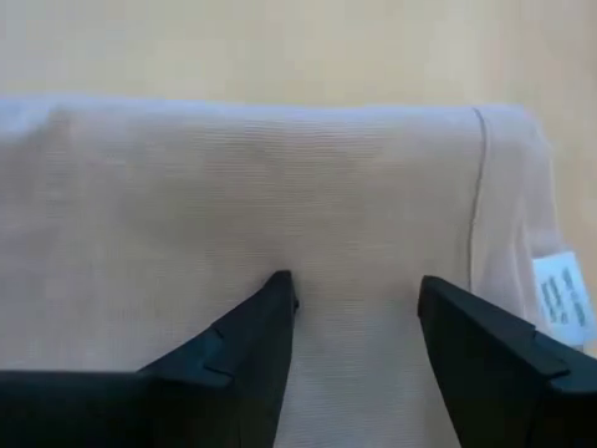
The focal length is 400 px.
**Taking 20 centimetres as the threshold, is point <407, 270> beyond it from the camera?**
No

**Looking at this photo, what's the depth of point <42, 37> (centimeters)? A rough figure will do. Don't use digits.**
Ten centimetres

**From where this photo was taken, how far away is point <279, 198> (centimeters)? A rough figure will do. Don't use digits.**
Eleven centimetres

